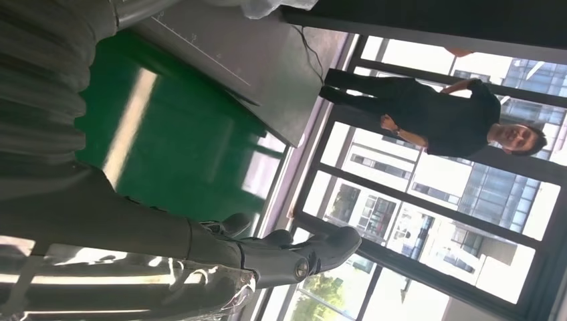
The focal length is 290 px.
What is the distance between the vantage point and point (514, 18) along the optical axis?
0.316 metres

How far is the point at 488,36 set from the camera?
0.328m

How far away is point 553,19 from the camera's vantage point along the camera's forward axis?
0.984 feet

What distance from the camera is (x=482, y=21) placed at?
33.0cm

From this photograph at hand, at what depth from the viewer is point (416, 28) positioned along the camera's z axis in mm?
363
